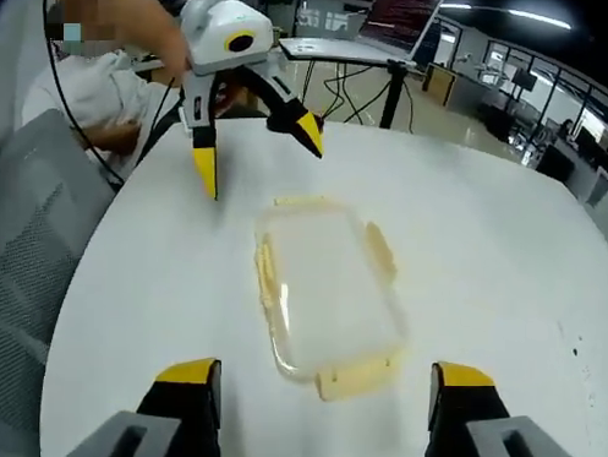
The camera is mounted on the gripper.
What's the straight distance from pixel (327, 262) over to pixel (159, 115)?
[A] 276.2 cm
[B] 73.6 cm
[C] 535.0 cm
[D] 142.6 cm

[B]

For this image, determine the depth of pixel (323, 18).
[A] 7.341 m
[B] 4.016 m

[B]

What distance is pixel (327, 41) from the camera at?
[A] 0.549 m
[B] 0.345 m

[A]

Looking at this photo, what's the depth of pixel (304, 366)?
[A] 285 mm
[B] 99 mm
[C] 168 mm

[C]

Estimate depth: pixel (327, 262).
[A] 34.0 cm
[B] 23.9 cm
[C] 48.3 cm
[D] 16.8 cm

[B]

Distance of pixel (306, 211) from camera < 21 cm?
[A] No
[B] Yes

[A]

